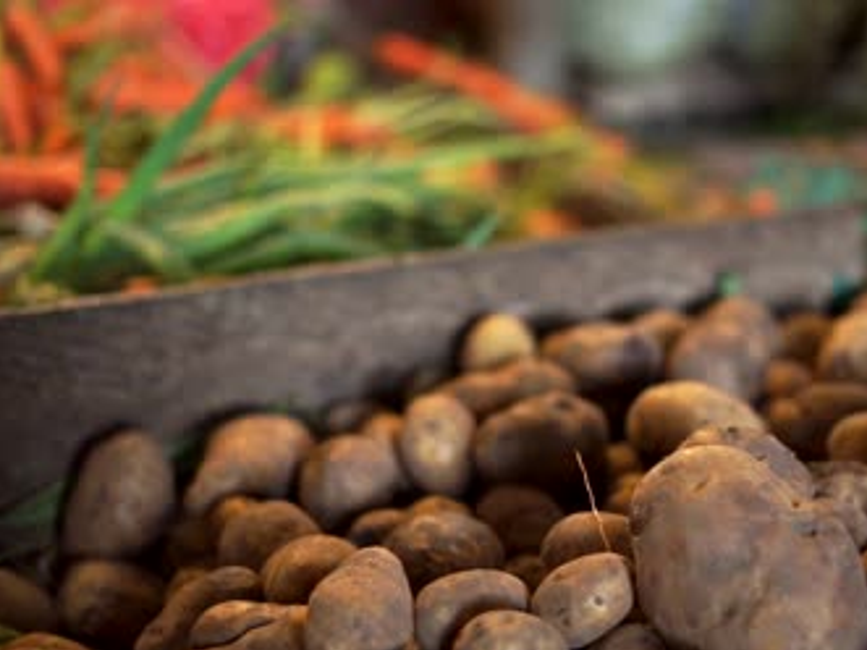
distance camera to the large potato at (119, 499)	1.032 m.
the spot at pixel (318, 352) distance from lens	1.152 m.
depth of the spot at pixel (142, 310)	1.075 m.
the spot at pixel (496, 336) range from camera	1.169 m.
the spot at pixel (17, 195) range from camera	1.347 m.
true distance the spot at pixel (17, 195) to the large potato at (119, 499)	0.401 m.
